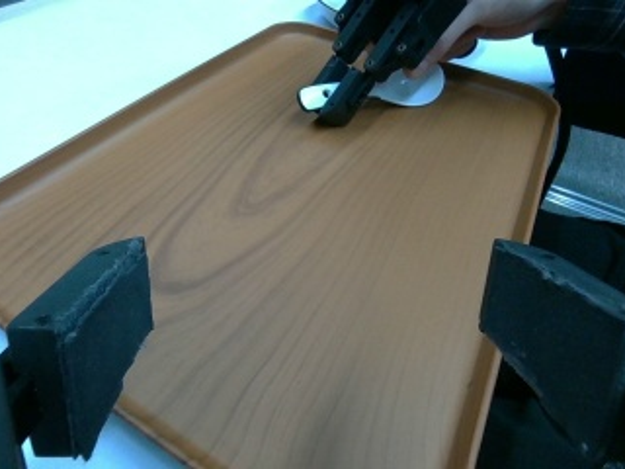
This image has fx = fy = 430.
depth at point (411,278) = 22.6 centimetres.
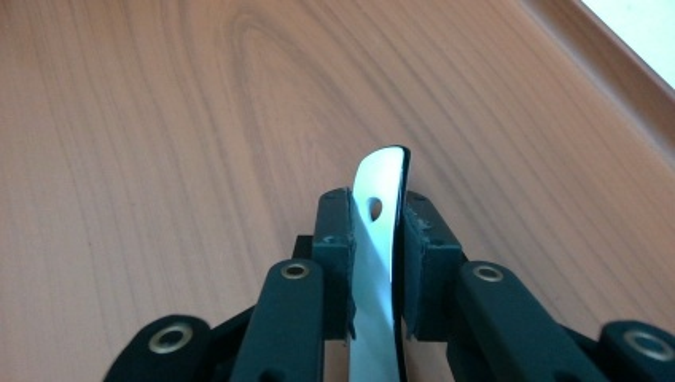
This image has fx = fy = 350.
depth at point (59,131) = 13.2 centimetres.
